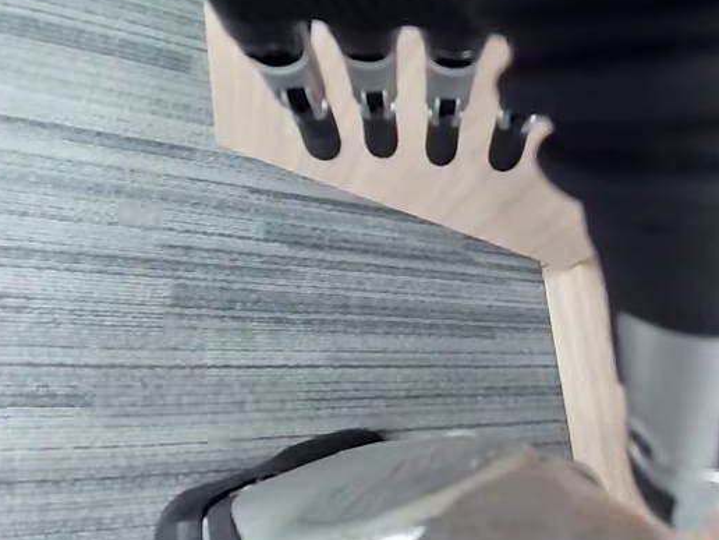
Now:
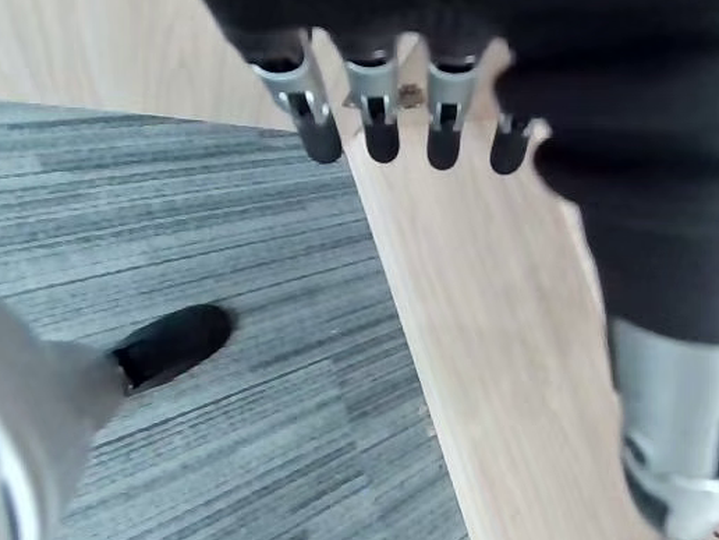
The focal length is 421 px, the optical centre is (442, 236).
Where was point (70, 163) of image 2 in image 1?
[290, 237]
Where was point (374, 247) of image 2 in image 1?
[560, 407]
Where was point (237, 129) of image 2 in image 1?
[445, 235]
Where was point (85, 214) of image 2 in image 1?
[286, 292]
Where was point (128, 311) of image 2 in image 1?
[291, 420]
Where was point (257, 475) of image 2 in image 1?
out of view
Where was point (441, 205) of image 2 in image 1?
hidden
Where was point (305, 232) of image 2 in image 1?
[490, 368]
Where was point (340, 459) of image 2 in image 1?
out of view
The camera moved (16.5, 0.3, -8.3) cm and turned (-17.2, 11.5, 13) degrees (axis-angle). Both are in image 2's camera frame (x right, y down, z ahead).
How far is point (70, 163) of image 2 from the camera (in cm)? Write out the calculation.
Same point in image 1: (290, 237)
Lens distortion: small
With the camera's turn undone = (290, 237) rotated by (17.2, -11.5, -13) degrees = (168, 151)
Disparity in x = 168 − 70 = 98 px
Pixels from centre = 168 − 442 = -274 px
Depth = (focal length × move right − pixels from centre × move ahead) / disparity = (421 × 16.5 − (-274) × (-8.3)) / 98 = (6946.5 − 2274.2) / 98 = 4672.3 / 98 = 47.7 cm
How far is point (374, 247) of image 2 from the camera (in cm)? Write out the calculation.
Same point in image 1: (560, 407)
Lens distortion: small
With the camera's turn undone = (560, 407) rotated by (17.2, -11.5, -13) degrees = (486, 251)
Disparity in x = 486 − 374 = 112 px
Pixels from centre = 486 − 442 = 44 px
Depth = (focal length × move right − pixels from centre × move ahead) / disparity = (421 × 16.5 − 44 × (-8.3)) / 112 = (6946.5 − (-365.2)) / 112 = 7311.7 / 112 = 65.3 cm
